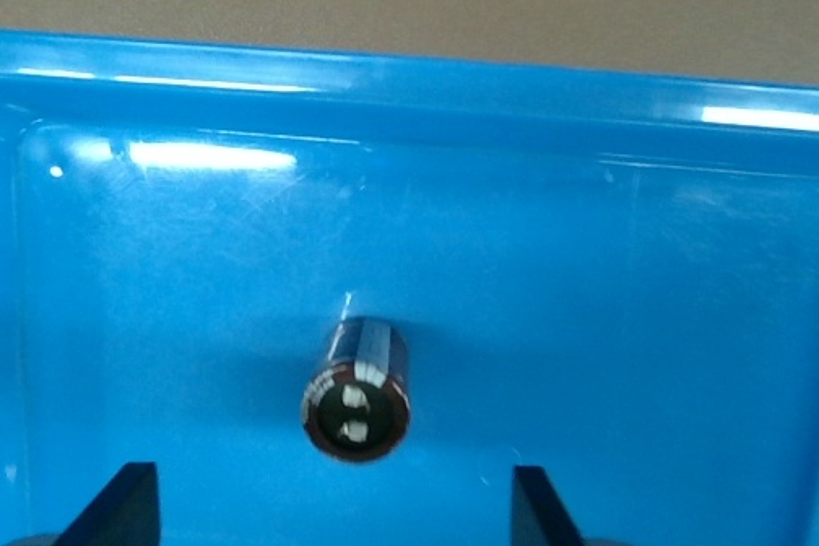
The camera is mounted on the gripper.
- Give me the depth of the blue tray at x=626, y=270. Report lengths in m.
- ~0.209 metres
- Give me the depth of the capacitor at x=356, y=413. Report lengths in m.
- ~0.173 metres
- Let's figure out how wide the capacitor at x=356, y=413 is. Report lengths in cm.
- ~2.8 centimetres
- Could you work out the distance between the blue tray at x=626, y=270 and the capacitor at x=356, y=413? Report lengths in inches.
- ~4.1 inches
